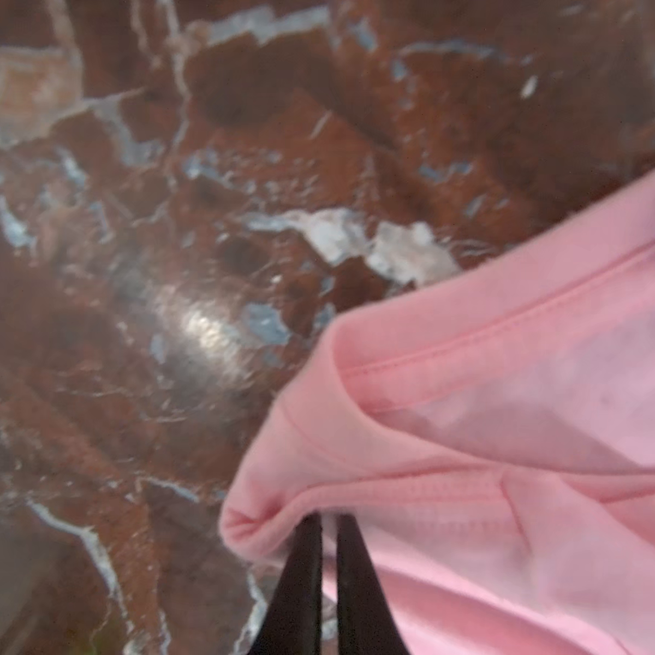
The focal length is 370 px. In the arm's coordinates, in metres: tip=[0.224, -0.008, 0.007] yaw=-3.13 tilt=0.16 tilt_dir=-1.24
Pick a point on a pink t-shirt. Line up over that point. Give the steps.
Pink t-shirt: at (574, 428)
Going straight down, the gripper lands at: (324, 526)
Error right in the image ≈ 0.055 m
Error up in the image ≈ 0.032 m
Image right, in the arm's axes = (cos(yaw), sin(yaw)) = (cos(-3.13), sin(-3.13)) = (-1.000, -0.012)
Image up, in the arm's axes = (-sin(yaw), cos(yaw)) = (0.012, -1.000)
Move = error right × image right + error up × image up = 0.055 × (-1.000, -0.012) + 0.032 × (0.012, -1.000) = (-0.055, -0.033) m
Goal = tip + move = (0.224, -0.008) + (-0.055, -0.033) = (0.169, -0.041) m
Length of the move = √((-0.055)² + (-0.033)²) = 0.064 m
Already lined up (within 0.02 m)? 0.064 ≥ 0.02, so no
